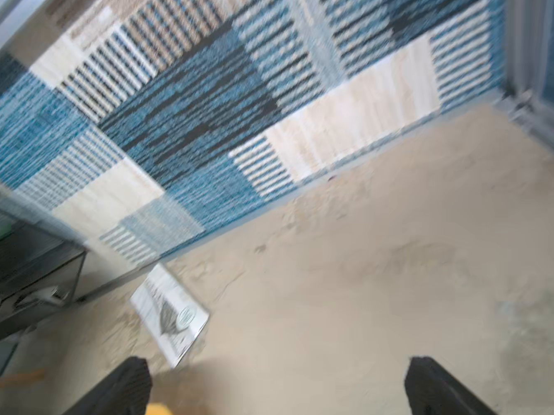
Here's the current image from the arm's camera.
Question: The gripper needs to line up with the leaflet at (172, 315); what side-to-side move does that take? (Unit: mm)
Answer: left: 179 millimeters

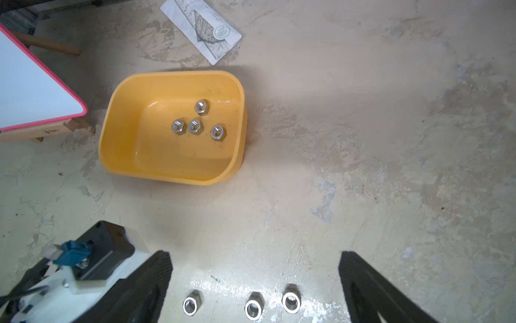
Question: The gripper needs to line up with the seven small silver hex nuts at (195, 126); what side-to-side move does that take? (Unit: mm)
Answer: left: 116 millimeters

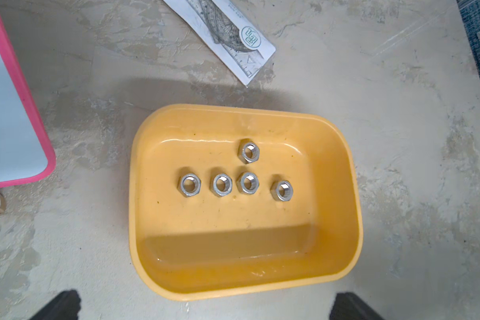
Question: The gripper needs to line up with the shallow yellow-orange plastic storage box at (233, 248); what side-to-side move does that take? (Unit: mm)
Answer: right: 24 millimeters

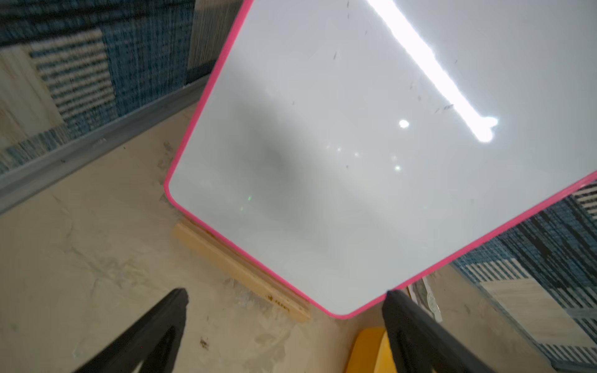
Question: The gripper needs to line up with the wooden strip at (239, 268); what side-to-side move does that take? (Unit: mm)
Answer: left: 59 millimeters

